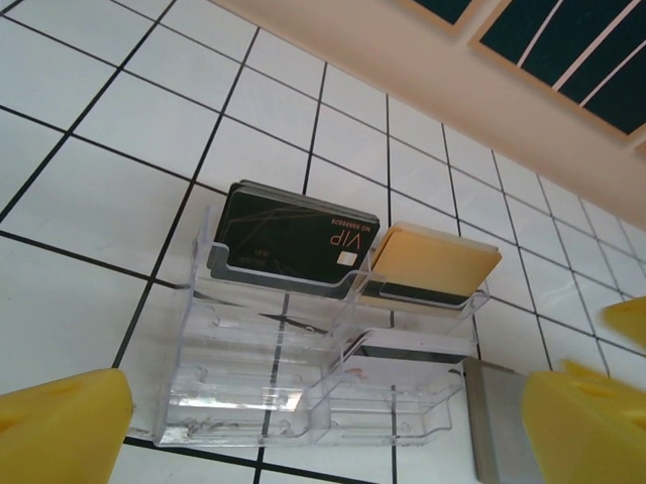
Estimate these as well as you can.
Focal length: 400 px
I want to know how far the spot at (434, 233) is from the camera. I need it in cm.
24.7 centimetres
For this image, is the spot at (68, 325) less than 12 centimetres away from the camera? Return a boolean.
false
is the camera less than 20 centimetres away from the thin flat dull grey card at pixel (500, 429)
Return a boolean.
false
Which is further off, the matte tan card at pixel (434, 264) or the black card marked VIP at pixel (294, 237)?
the matte tan card
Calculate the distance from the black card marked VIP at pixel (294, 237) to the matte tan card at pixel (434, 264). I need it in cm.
9.4 centimetres
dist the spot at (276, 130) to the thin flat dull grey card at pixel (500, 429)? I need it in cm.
35.1 centimetres
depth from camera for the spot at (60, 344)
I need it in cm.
23.0 centimetres
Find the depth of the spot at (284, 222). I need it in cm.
21.3 centimetres
